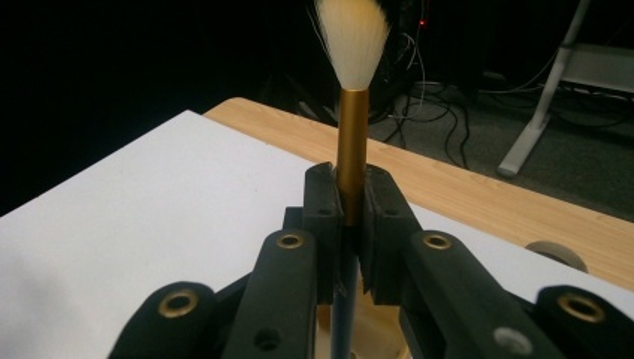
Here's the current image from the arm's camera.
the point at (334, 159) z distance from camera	43.9 cm
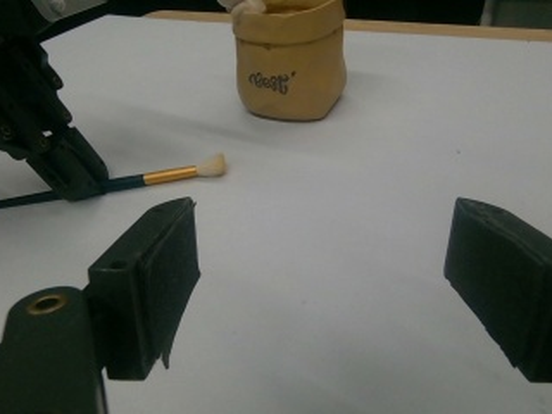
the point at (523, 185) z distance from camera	19.8 cm
